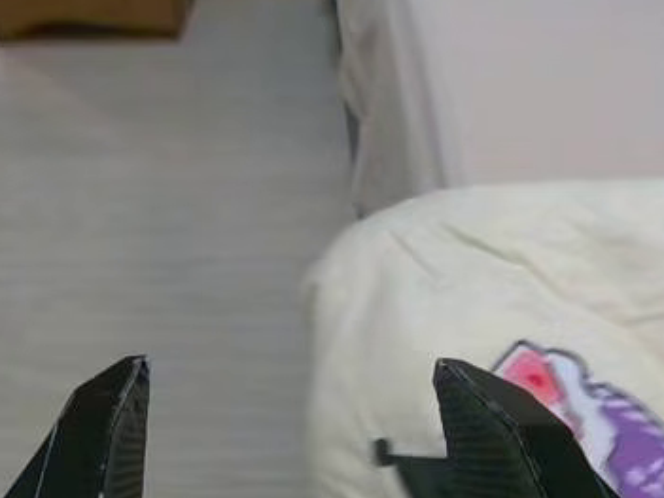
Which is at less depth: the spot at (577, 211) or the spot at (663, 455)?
spot at (663, 455)
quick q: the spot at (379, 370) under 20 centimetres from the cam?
no
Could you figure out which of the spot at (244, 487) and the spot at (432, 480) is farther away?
spot at (244, 487)
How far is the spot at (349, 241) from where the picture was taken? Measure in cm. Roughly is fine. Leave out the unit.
49
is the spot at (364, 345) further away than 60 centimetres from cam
no
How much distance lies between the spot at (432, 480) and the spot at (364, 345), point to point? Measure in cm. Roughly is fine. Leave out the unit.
8
